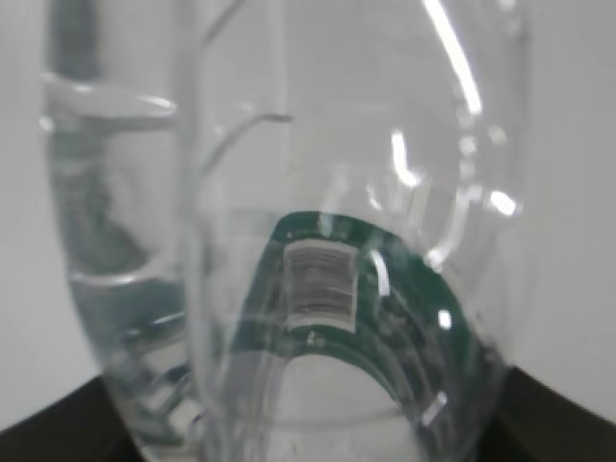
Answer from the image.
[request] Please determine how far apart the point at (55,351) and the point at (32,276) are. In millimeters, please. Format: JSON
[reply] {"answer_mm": 63}
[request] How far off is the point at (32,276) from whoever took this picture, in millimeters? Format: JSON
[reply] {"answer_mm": 304}
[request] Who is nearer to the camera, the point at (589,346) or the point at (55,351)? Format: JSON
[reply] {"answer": "point at (589,346)"}
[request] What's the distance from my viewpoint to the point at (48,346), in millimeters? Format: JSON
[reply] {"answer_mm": 324}
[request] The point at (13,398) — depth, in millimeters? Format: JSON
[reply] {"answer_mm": 290}
